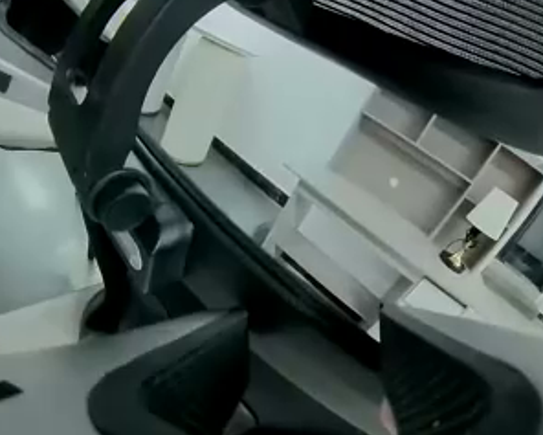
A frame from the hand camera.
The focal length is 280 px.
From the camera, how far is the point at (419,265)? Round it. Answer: 94 centimeters, roughly.
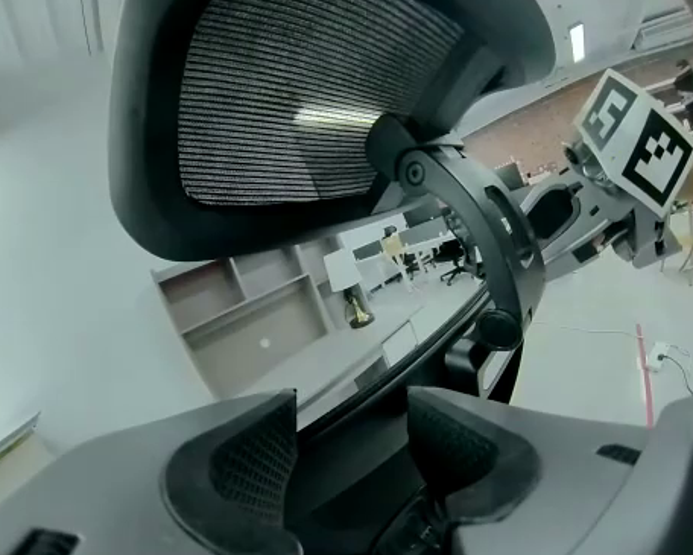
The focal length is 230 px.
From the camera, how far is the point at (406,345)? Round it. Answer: 99 centimeters, roughly.
